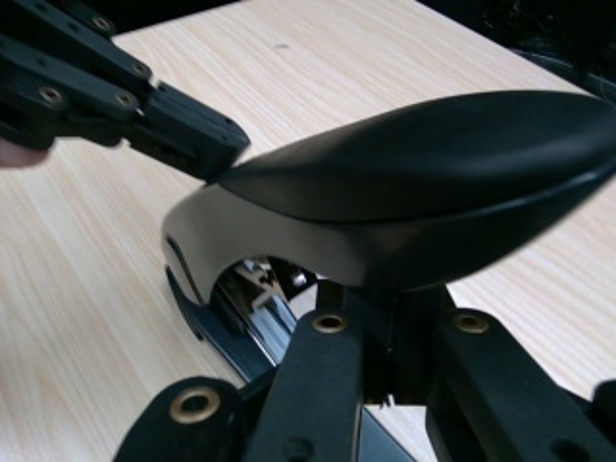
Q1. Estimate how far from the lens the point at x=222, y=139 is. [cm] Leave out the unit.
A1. 16.2

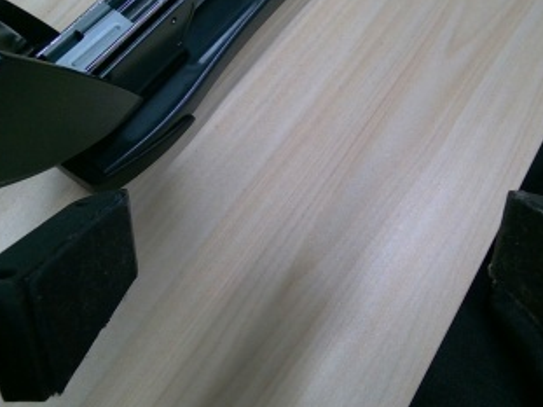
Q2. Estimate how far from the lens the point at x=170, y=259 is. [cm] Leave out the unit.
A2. 15.3

